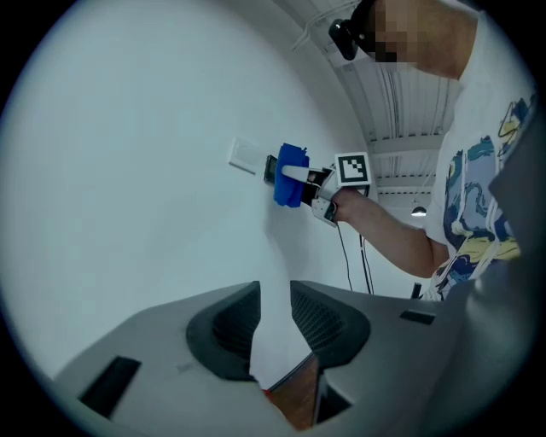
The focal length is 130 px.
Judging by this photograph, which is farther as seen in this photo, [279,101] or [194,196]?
[279,101]

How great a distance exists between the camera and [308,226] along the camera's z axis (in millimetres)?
568

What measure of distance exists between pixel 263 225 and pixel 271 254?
0.105m

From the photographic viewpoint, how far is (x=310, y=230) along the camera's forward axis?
58.3cm

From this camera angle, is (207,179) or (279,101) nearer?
(207,179)

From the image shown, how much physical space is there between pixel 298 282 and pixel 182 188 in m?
0.286

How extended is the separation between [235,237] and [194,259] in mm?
117

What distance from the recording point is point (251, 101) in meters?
0.337

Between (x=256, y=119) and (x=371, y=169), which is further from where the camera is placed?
(x=371, y=169)

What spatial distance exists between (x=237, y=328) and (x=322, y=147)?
866 mm

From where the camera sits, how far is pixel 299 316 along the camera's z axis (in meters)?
0.093

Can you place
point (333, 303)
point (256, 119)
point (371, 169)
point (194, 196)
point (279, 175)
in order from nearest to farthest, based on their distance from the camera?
point (333, 303)
point (194, 196)
point (279, 175)
point (256, 119)
point (371, 169)

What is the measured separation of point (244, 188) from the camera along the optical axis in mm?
350

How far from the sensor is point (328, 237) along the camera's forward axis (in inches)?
28.14

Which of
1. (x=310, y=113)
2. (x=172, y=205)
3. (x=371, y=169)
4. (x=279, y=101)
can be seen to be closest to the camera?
(x=172, y=205)

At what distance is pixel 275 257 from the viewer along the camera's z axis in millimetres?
428

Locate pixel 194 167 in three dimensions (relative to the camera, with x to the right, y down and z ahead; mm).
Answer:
(-182, -114, 256)

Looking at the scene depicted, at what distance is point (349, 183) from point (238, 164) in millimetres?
275

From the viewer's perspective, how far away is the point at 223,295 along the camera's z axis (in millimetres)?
77

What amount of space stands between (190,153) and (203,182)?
0.243 ft

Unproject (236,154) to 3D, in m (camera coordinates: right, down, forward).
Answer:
(-0.100, -0.170, 0.320)

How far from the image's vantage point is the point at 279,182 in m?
0.320

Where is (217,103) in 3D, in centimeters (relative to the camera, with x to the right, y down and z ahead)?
(-15.1, -31.1, 26.5)
